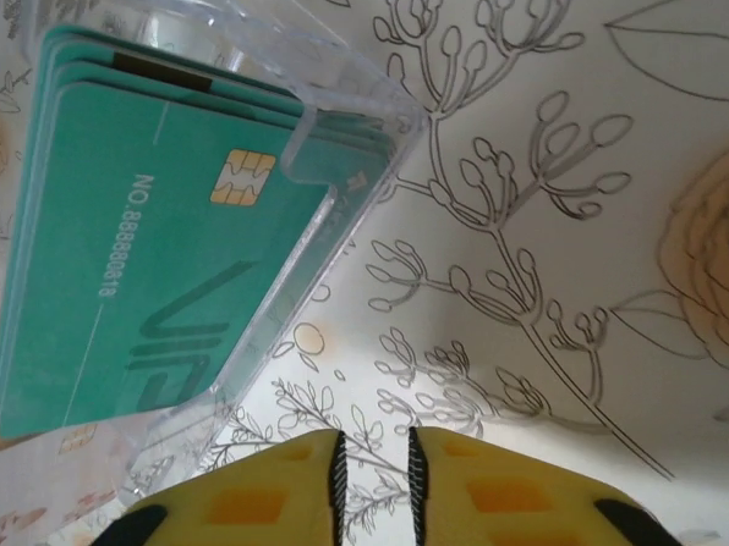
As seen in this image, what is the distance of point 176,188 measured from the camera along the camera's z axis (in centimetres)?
7.3

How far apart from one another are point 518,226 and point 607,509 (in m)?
0.05

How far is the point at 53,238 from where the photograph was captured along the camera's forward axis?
0.07 m

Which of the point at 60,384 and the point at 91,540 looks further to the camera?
the point at 91,540

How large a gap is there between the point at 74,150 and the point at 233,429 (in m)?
0.11

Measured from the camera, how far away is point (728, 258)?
2.86 inches

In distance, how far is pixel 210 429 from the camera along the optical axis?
15.3cm

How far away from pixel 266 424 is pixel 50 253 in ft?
0.28

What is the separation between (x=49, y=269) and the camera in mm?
73

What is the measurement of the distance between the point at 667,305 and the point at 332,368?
0.07 meters

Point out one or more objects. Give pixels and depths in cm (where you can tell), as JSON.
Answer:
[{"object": "stacked teal cards", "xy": [136, 243], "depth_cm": 7.8}, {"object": "clear wall", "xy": [344, 109]}]

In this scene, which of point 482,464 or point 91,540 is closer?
point 482,464

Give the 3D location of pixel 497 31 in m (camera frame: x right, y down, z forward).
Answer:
(0.022, -0.040, 0.078)

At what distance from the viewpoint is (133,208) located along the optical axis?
0.07m

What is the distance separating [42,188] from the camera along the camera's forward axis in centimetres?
6.3

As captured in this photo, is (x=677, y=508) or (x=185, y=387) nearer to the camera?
(x=677, y=508)

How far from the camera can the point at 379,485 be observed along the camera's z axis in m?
0.12

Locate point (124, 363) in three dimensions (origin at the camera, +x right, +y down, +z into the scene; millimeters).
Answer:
(-50, 19, 100)
